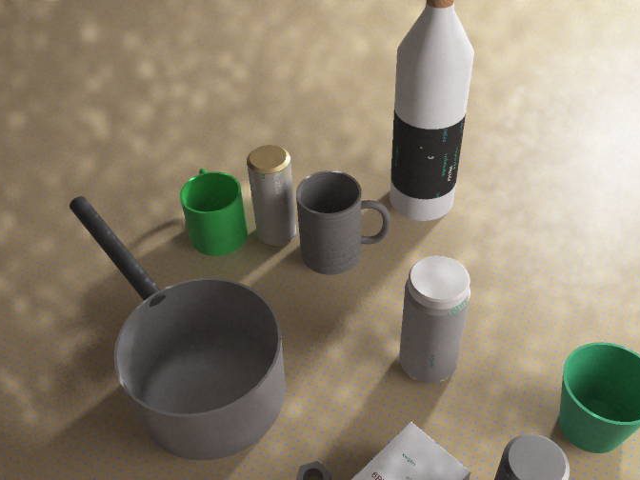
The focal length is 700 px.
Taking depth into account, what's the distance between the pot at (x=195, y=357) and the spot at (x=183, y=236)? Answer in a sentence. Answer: It's about 20.2 cm.
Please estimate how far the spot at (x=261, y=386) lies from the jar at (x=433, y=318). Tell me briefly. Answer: Roughly 18.0 cm.
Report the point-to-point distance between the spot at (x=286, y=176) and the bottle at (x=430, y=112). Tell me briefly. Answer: Around 18.6 cm.
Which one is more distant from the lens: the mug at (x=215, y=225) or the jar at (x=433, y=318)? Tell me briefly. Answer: The mug, by depth.
